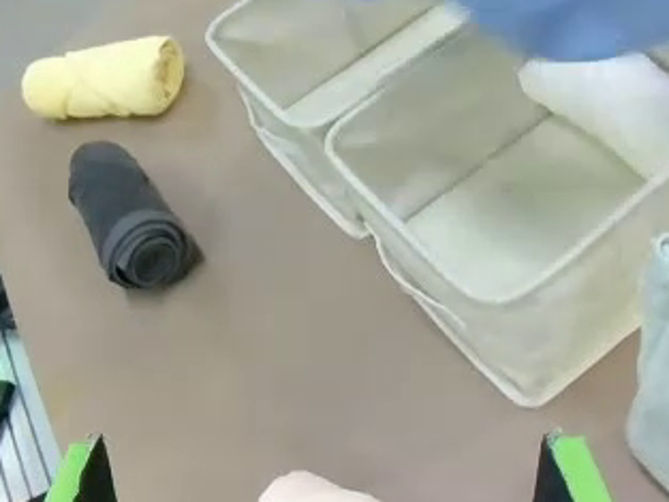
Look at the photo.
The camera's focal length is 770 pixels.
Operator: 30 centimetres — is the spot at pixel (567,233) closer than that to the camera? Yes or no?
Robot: no
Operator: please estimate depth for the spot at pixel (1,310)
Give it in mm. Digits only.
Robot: 1012
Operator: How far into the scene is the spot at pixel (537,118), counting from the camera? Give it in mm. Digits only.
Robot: 685
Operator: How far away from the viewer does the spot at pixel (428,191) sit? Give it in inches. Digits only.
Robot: 26.5
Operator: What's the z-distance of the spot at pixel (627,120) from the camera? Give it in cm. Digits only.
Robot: 56.2
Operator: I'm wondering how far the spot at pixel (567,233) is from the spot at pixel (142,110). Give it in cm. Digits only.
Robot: 51.5
